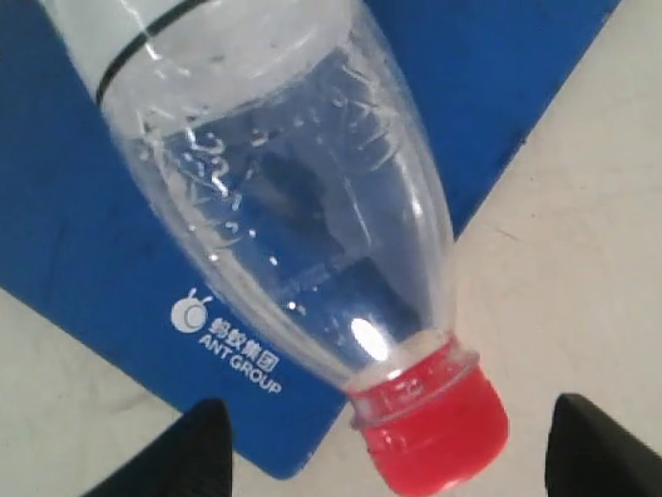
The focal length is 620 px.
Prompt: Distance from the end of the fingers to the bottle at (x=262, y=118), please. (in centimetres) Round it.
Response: 7

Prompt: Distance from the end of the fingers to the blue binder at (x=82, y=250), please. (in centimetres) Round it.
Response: 11

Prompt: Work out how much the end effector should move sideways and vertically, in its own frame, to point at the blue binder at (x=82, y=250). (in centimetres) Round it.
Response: 9 left and 2 up

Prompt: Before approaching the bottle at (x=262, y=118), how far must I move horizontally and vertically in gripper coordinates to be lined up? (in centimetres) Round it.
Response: 3 left and 6 up

